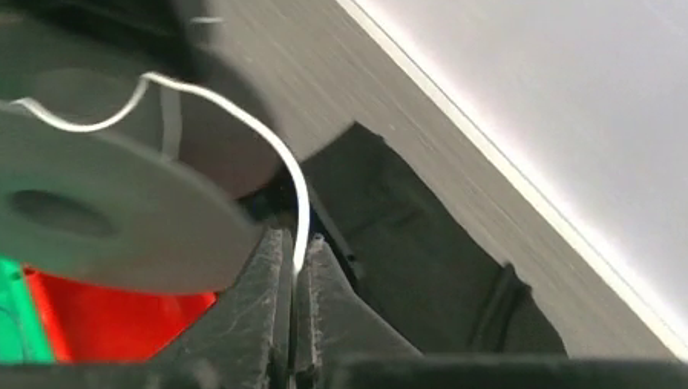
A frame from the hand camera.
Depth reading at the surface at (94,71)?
11 inches
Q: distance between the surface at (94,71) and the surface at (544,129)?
22 inches
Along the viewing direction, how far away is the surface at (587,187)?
29 inches
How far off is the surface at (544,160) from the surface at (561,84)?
4 inches
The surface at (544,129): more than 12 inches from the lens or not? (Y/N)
Y
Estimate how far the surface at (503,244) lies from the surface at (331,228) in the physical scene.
9 inches
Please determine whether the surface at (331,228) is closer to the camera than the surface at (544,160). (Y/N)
Y
